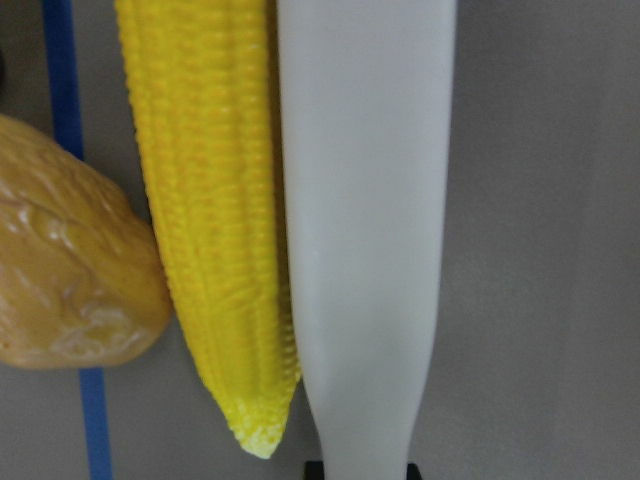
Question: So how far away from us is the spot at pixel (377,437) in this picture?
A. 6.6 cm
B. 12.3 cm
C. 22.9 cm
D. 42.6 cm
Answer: B.

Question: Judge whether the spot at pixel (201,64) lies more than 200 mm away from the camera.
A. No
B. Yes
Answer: A.

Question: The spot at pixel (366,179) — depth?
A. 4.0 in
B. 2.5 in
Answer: A.

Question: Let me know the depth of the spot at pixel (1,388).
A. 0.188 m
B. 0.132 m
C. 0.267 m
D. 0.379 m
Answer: A.

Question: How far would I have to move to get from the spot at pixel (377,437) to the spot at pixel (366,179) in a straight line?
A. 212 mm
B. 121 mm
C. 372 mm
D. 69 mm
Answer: D.

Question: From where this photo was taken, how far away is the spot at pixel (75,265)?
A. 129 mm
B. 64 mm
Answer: A.

